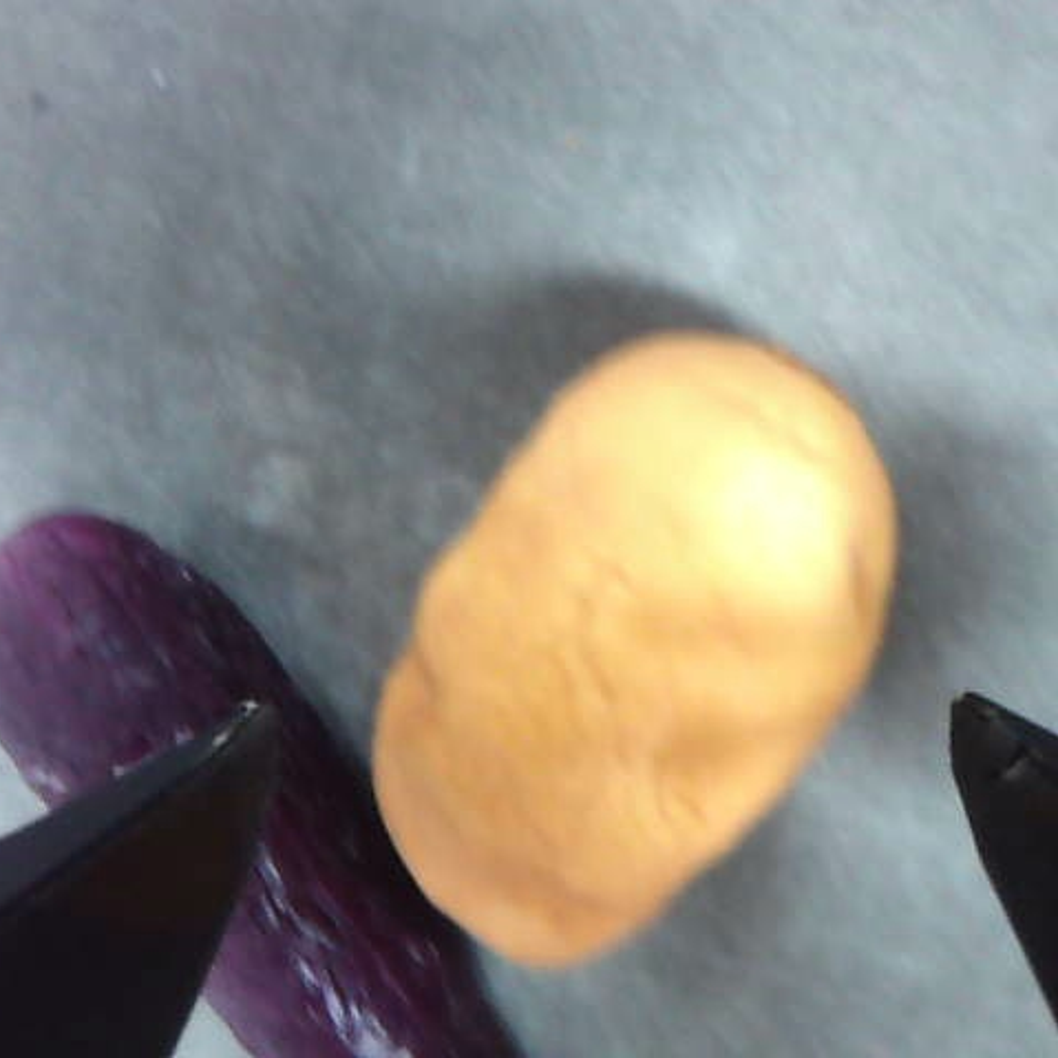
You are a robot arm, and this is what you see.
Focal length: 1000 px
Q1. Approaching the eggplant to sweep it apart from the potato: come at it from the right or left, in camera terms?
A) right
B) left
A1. A)

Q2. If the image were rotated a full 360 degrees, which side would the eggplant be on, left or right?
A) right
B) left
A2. B)

